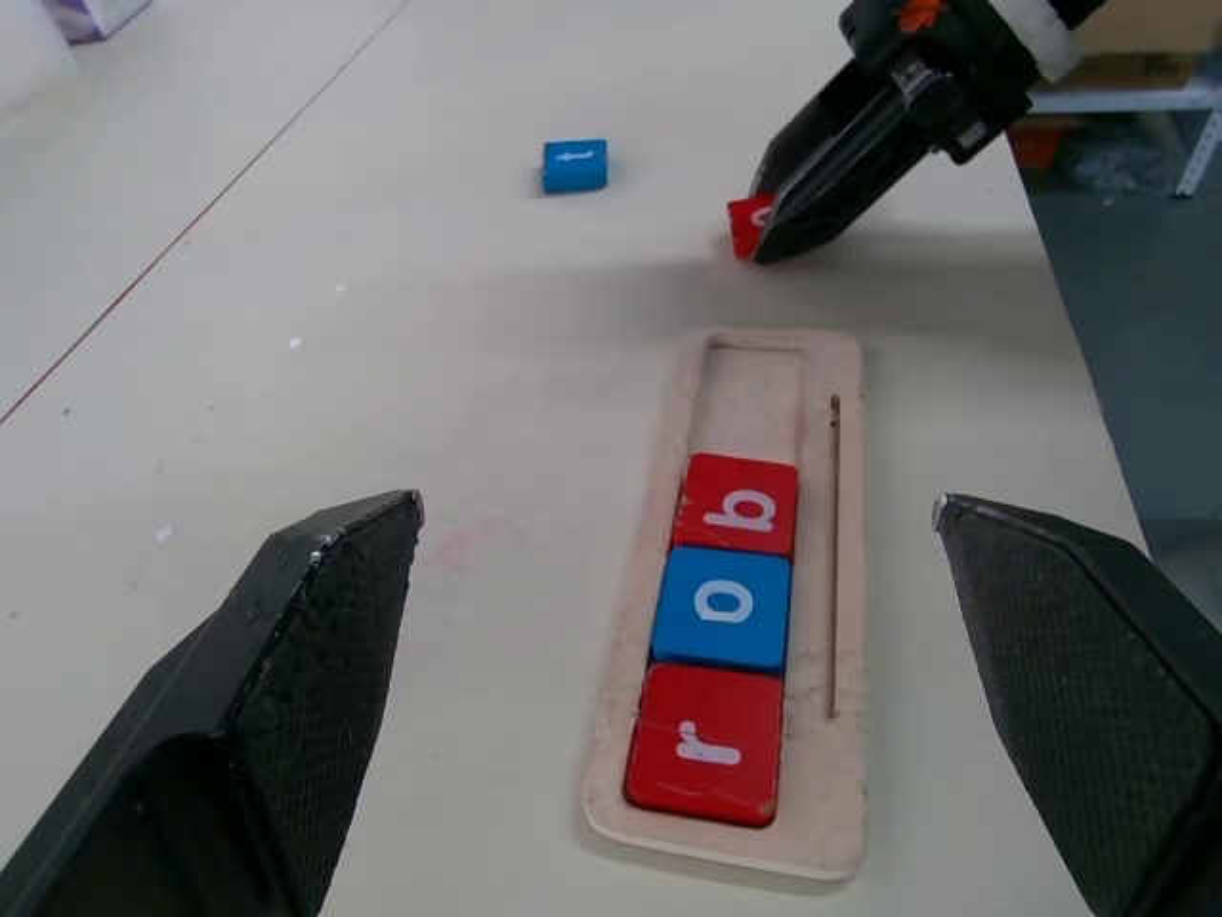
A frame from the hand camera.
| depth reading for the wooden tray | 232 millimetres |
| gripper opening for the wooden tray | 58 millimetres |
